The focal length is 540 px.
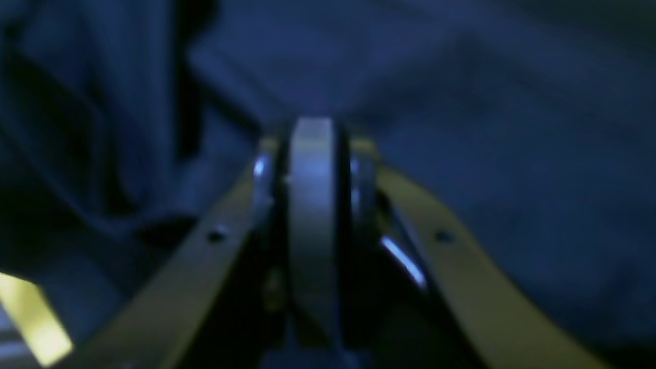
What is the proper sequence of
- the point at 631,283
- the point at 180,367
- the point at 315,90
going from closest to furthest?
1. the point at 180,367
2. the point at 631,283
3. the point at 315,90

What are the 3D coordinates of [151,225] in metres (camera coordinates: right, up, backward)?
(-0.061, -0.014, -0.187)

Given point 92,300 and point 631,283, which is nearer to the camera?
point 631,283

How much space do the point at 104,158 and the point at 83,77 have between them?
35 mm

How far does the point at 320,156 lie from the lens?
0.099 m

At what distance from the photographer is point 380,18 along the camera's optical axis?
18.7cm

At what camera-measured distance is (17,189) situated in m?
0.198

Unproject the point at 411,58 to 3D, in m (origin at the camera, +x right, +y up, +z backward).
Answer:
(0.028, 0.042, -0.180)

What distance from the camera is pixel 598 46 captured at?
0.160 meters

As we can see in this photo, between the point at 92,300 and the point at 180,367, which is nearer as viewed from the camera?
the point at 180,367

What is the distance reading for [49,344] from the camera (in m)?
0.235

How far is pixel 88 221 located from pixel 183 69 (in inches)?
2.50

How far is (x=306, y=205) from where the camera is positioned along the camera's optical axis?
96 millimetres

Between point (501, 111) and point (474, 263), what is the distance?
0.340 ft

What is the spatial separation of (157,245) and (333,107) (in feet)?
0.254

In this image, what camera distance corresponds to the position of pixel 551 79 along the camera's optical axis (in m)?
0.164

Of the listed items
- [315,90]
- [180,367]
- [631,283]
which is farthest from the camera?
[315,90]

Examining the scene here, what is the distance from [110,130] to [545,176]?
151mm

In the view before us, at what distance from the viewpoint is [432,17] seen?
0.179 m

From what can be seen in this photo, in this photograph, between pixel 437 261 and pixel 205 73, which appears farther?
pixel 205 73

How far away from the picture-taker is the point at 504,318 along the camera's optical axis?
0.218 ft

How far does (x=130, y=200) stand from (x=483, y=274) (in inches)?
5.97

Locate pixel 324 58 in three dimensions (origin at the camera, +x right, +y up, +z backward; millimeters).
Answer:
(-1, 45, -193)
